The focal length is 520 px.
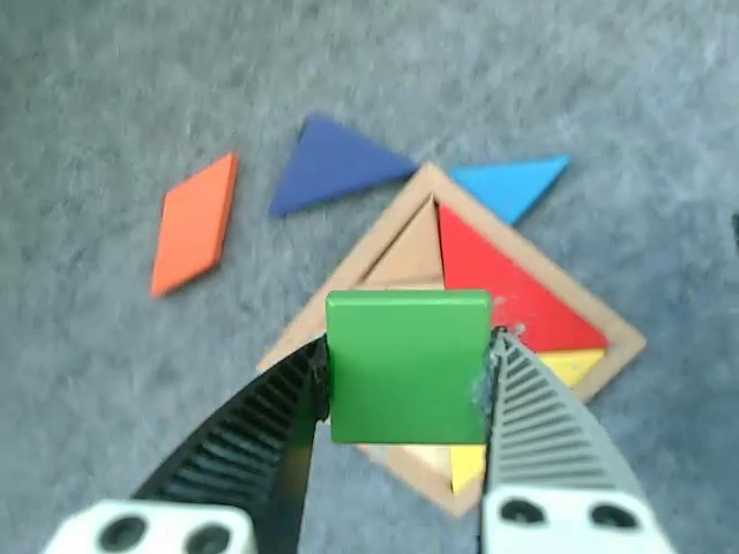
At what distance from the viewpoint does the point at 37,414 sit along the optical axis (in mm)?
257

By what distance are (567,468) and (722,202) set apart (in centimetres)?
17.5

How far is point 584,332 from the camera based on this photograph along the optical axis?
8.49 inches

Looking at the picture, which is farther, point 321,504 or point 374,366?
point 321,504

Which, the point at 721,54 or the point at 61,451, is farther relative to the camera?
the point at 61,451

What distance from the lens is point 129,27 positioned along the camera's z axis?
211 mm

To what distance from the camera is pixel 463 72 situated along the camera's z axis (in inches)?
8.02

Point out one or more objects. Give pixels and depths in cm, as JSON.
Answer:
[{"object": "square wooden tray", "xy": [346, 270], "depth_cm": 21.8}, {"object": "red triangle", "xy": [507, 290], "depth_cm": 21.4}, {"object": "yellow triangle", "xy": [573, 365], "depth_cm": 22.0}, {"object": "dark blue triangle", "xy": [334, 167], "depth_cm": 20.7}, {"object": "light blue triangle", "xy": [515, 184], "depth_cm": 20.3}, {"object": "green square", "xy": [407, 367], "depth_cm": 12.3}]

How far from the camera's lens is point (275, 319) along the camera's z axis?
0.771 feet

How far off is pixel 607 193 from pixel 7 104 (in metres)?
0.253

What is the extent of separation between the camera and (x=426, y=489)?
0.242m

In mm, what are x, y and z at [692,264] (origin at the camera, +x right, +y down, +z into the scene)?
(131, -5, 213)

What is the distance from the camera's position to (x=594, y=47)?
0.197 m

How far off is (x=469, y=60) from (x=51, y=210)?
0.621 ft

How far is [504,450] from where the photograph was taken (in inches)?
3.44

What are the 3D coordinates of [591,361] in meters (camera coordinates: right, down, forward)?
(0.093, 0.035, 0.219)

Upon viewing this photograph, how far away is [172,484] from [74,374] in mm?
200

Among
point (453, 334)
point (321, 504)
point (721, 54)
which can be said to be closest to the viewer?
point (453, 334)
